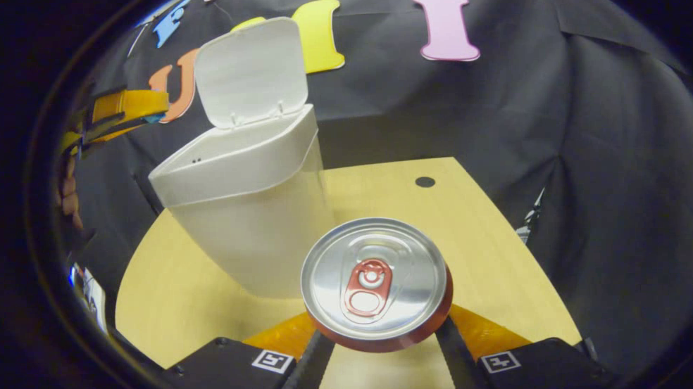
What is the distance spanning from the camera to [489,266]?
31.2 centimetres

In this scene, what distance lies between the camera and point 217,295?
0.357 metres

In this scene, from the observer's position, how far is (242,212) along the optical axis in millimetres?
222

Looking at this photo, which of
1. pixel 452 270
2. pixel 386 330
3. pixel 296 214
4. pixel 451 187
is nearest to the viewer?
pixel 386 330

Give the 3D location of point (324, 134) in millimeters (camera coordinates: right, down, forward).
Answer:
(-69, -196, 631)

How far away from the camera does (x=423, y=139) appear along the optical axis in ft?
2.070

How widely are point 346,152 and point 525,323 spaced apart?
2.155 feet

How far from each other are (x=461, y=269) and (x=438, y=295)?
0.314 m

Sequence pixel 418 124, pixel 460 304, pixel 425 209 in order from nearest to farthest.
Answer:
pixel 460 304 < pixel 425 209 < pixel 418 124

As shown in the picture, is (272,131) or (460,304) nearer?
(460,304)

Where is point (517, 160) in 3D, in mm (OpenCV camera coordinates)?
(546, -138, 565)

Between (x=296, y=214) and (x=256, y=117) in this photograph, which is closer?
(x=296, y=214)

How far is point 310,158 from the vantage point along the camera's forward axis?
0.273m

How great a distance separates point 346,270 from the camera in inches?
3.50

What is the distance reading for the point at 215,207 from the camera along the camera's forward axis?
215 mm

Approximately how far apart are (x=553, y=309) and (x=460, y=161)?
57.6cm

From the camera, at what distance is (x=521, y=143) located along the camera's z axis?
532mm

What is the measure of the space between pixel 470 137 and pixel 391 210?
0.379 m

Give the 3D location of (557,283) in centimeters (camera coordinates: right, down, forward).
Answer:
(84.2, 41.3, 53.0)

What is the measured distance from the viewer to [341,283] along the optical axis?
0.086 metres

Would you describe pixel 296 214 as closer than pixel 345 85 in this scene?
Yes

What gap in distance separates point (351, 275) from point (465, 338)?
0.066 metres

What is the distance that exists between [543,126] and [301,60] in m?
0.702
